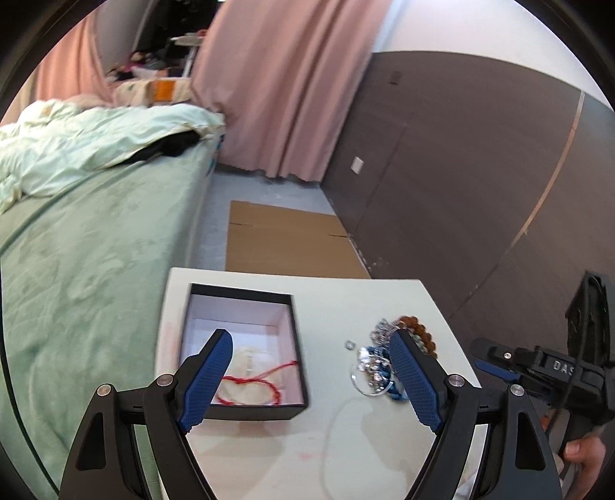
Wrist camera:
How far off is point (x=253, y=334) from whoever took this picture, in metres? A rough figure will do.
It's 0.25 metres away.
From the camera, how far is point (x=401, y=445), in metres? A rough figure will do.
Point (x=401, y=445) sits about 0.19 metres away.
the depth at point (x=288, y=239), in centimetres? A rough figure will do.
115 centimetres.
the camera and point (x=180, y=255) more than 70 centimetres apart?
no
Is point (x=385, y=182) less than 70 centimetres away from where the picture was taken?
no
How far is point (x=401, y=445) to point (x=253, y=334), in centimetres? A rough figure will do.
That's roughly 21 centimetres.
